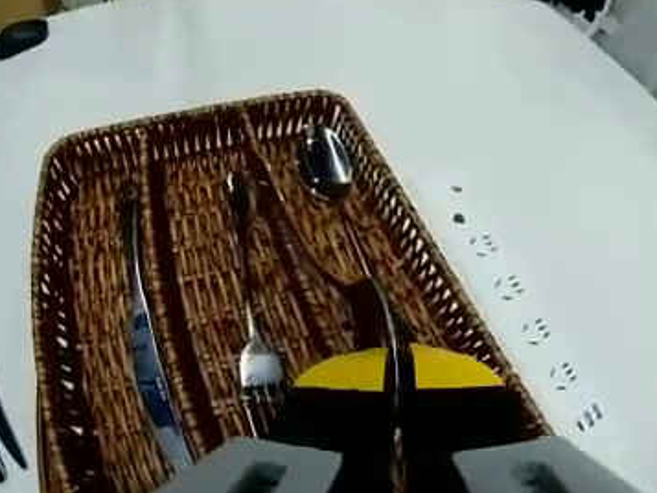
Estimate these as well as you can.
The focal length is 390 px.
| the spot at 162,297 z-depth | 8.3 in |
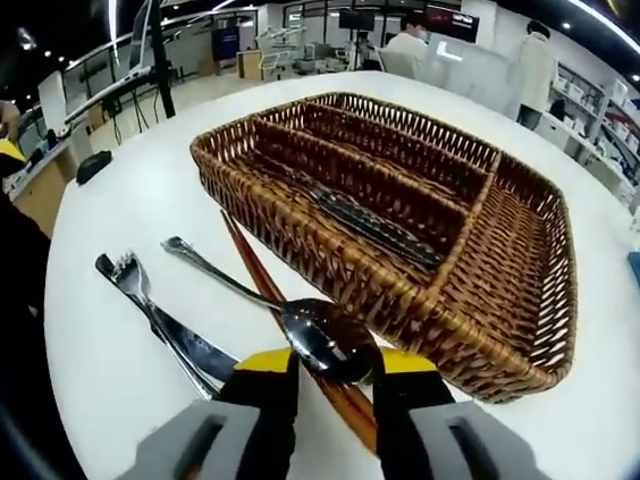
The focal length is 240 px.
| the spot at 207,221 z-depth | 8.8 in |
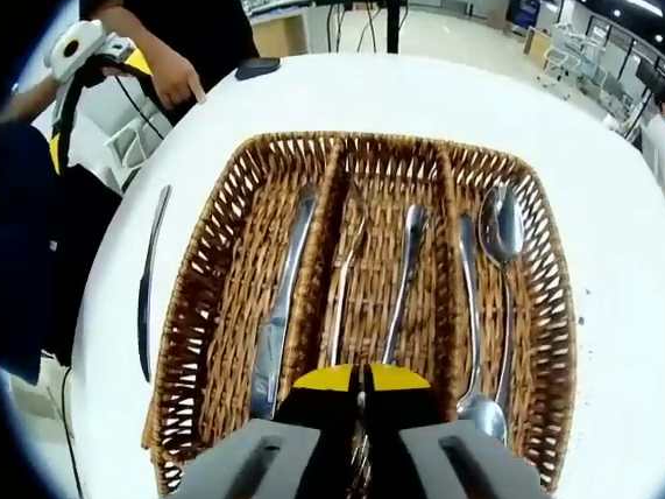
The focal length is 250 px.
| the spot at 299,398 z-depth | 3.2 in |
